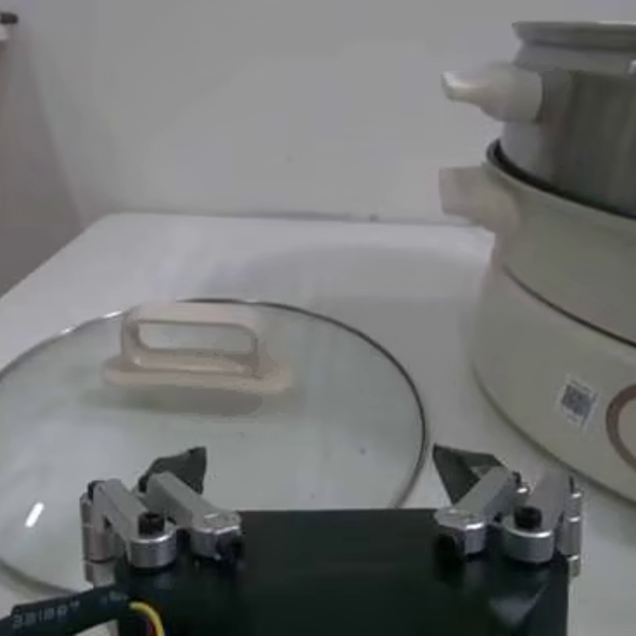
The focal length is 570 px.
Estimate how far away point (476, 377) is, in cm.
40.1
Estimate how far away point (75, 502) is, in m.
0.300
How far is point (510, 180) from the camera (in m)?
0.302
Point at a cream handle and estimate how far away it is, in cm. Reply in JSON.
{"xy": [185, 315], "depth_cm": 33.6}
